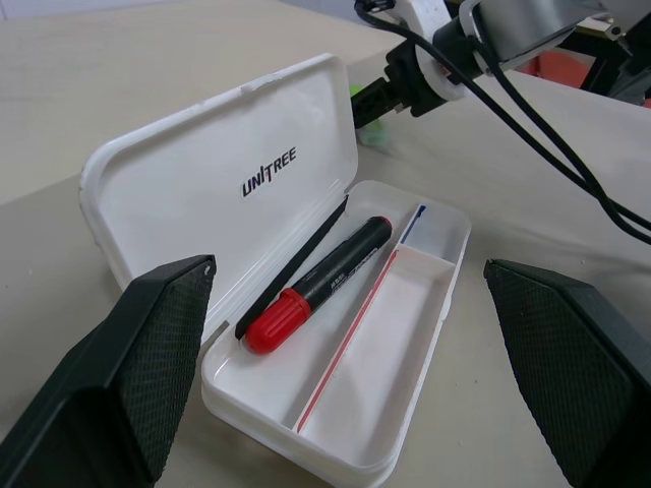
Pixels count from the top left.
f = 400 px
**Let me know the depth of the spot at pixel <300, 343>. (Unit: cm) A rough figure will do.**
around 17 centimetres

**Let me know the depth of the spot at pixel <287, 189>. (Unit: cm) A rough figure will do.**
around 19 centimetres

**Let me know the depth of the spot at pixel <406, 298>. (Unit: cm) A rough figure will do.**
around 20 centimetres

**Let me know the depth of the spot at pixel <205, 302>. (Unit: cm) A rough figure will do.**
around 10 centimetres

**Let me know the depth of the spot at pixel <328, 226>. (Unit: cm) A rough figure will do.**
around 22 centimetres

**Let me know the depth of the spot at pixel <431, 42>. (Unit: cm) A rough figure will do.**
around 26 centimetres

